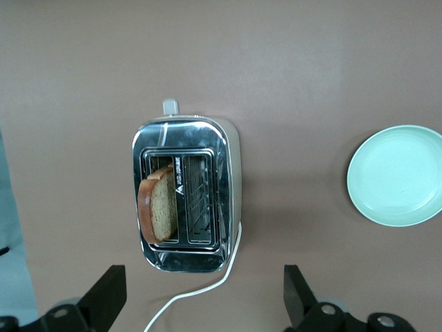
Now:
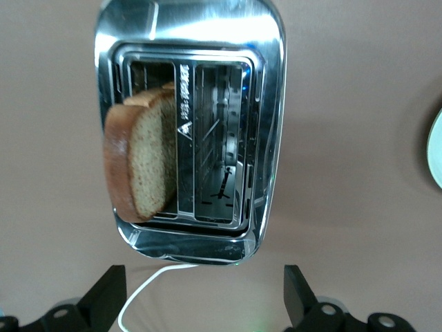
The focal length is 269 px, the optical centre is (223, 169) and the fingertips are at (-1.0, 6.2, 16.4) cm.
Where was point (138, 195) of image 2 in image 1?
[155, 226]
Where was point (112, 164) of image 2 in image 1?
[142, 210]
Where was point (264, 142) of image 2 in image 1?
[222, 193]
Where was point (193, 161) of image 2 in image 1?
[185, 207]
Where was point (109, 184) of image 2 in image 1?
[140, 220]
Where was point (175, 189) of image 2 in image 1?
[176, 225]
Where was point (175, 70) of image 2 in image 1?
[173, 159]
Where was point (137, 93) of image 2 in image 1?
[153, 172]
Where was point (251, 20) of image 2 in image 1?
[207, 134]
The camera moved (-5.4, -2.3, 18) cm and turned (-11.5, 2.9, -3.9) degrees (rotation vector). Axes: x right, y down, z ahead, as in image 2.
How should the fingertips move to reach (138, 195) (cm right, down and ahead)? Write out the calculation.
Match in image 1: (155, 226)
Lens distortion: small
Corrected for the turn = (155, 226) rotated by (11.5, -2.9, 3.9) degrees = (140, 166)
Parallax in y = 166 - 195 = -29 px
Pixels from centre = 166 - 169 = -3 px
Depth = (focal length * move down - pixels from centre * move ahead) / parallax = (269 * (-2.3) - (-3) * 18) / (-29) = (-618.7 - (-54)) / (-29) = -564.7 / (-29) = 19.5 cm
Right of the camera = (x - centre x) * depth / focal length = (138 - 223) * 19.5 / 269 = -6.2 cm
Down from the camera = (y - centre y) * depth / focal length = (195 - 169) * 19.5 / 269 = 1.9 cm
From the fingertips = (right, down, depth) - fingertips = (-6.2, 1.9, 19.5) - (-1.0, 6.2, 16.4) = (-5.2, -4.3, 3.1) cm
If I closed now, would that point be between the fingertips? no
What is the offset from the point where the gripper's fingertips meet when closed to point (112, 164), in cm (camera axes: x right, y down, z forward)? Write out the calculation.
Match in image 1: (142, 210)
Lens distortion: small
Corrected for the turn = (142, 210) rotated by (11.5, -2.9, 3.9) degrees = (127, 150)
Parallax in x = 127 - 112 = 15 px
Pixels from centre = 127 - 223 = -96 px
Depth = (focal length * move right - pixels from centre * move ahead) / parallax = (269 * (-5.4) - (-96) * 18) / 15 = (-1452.6 - (-1728)) / 15 = 275.4 / 15 = 18.4 cm
Right of the camera = (x - centre x) * depth / focal length = (112 - 223) * 18.4 / 269 = -7.6 cm
Down from the camera = (y - centre y) * depth / focal length = (164 - 169) * 18.4 / 269 = -0.3 cm
From the fingertips = (right, down, depth) - fingertips = (-7.6, -0.3, 18.4) - (-1.0, 6.2, 16.4) = (-6.6, -6.5, 2.0) cm
If I closed now, would that point be between the fingertips? no
